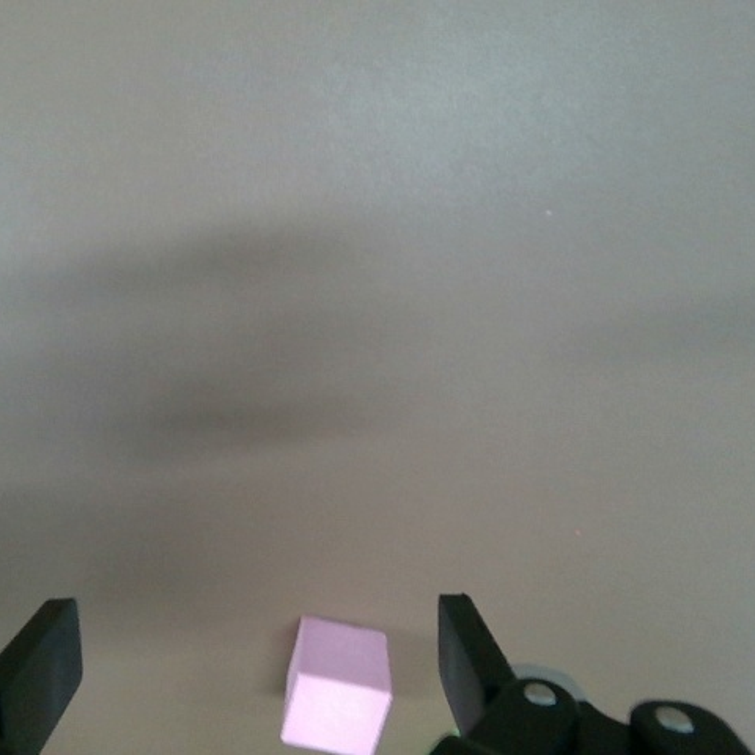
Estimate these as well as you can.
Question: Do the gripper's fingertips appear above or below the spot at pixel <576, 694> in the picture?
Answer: Above

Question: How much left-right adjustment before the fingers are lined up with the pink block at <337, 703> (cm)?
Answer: Right by 3.7cm

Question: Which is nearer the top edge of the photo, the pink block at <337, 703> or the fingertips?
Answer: The fingertips

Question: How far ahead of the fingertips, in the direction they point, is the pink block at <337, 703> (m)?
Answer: 0.217m

